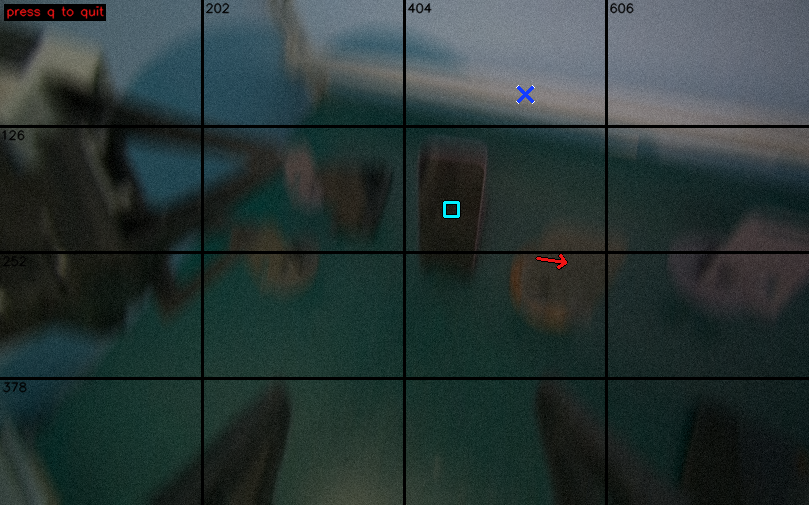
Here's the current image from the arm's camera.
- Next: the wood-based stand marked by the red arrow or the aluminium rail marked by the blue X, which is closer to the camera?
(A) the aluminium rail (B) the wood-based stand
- (B)
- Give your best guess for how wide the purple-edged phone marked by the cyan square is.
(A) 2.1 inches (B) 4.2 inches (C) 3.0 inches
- (C)
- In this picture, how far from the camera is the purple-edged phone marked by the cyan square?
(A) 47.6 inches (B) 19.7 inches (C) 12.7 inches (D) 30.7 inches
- (C)
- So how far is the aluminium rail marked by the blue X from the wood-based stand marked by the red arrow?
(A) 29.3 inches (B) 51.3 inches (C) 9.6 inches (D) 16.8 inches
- (C)
